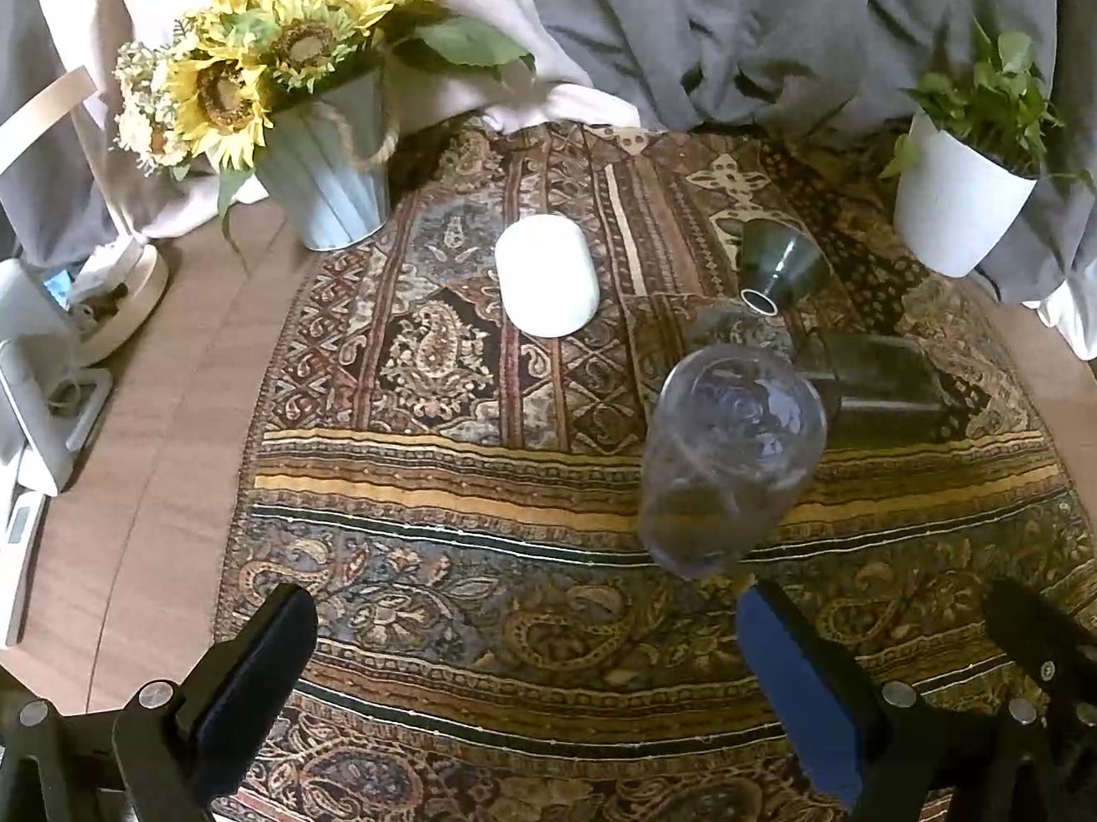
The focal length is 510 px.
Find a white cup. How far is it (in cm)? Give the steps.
Position in the image: (545, 276)
Edge pixels: (498, 284), (594, 265)
Size in the image = √((594 - 498)² + (284 - 265)²) = 98 px
Actual size ≈ 6.5 cm
Depth = focal length · actual size / size in the image = 510 · 6.5 / 98 = 33.8 cm
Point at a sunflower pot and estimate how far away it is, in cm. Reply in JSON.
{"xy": [328, 158], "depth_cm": 35.4}
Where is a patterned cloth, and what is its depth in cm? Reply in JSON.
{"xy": [449, 475], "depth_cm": 30.6}
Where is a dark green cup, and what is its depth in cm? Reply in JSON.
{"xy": [778, 260], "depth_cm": 32.1}
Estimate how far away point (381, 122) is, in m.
0.362
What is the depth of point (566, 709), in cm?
23.1
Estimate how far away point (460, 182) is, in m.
0.486
